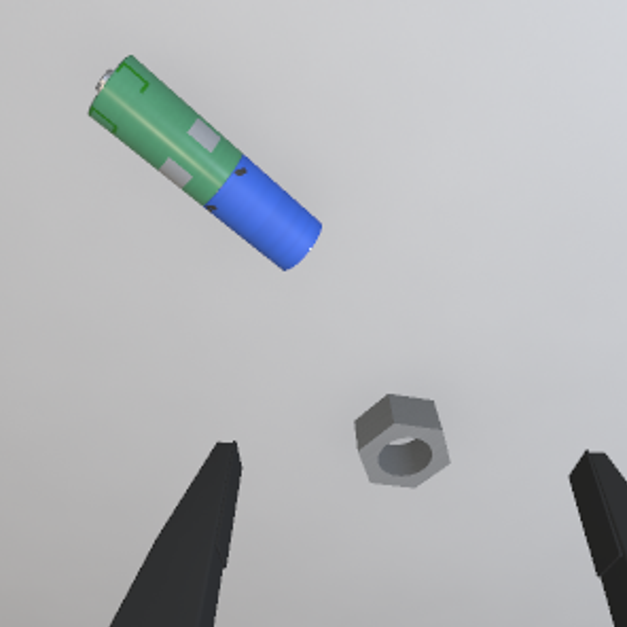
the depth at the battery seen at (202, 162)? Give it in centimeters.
~11.4cm

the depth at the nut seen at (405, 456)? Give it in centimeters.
~17.0cm

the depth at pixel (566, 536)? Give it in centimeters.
~20.4cm

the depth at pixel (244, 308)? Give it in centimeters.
~14.8cm

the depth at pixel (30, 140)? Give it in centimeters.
~12.6cm

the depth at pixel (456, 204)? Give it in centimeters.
~13.4cm

